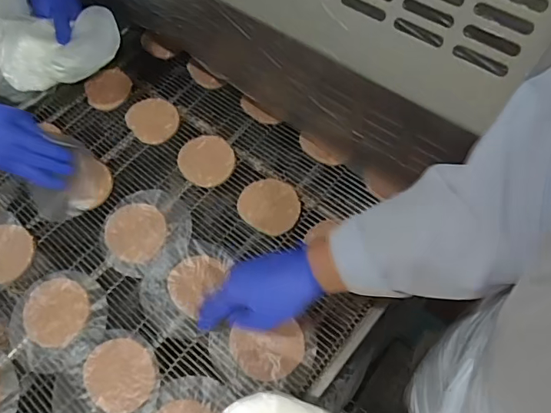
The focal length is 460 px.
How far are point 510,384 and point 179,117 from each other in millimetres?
576

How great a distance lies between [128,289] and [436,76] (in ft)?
1.422

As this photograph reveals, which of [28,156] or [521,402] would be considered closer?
[521,402]

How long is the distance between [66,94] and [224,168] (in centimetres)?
30.7

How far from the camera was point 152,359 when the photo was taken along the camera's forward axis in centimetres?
52.8

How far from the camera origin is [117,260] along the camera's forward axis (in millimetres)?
596

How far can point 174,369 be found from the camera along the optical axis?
1.717ft

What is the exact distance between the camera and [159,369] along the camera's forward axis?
0.523m

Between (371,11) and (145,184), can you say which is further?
(145,184)

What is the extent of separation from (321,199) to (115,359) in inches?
12.76

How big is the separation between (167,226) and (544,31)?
46.6cm

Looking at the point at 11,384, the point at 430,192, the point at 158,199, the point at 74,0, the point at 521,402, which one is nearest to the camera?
the point at 521,402

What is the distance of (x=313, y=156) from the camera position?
0.643 meters

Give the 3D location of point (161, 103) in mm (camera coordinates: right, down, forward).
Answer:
(-176, -160, 704)

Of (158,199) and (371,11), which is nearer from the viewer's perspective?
(371,11)

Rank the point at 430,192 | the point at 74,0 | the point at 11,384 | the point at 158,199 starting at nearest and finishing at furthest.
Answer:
1. the point at 430,192
2. the point at 11,384
3. the point at 158,199
4. the point at 74,0

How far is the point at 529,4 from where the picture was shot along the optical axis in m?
0.359

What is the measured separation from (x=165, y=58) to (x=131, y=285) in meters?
0.390

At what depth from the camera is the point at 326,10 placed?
17.95 inches

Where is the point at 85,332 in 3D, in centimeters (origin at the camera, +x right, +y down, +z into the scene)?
(-23.1, 15.4, 55.3)

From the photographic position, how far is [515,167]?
349 millimetres

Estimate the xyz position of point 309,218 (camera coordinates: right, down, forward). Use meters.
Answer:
(0.044, 0.016, 0.601)

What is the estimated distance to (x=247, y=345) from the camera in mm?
531
